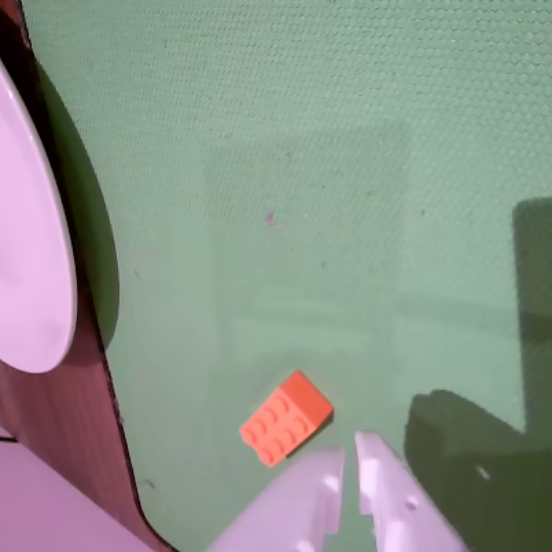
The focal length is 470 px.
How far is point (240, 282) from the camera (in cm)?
15.7
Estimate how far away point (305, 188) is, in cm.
12.8
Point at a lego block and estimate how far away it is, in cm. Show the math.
Pixel: (286, 418)
Opposite edges: (265, 400), (305, 440)
Size in pixels = √((305 − 265)² + (440 − 400)²) = 57 px
Actual size ≈ 1.8 cm
Distance from the camera = focal length × actual size ÷ size in pixels = 470 × 1.8 ÷ 57 = 14.8 cm
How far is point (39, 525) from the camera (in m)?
0.36
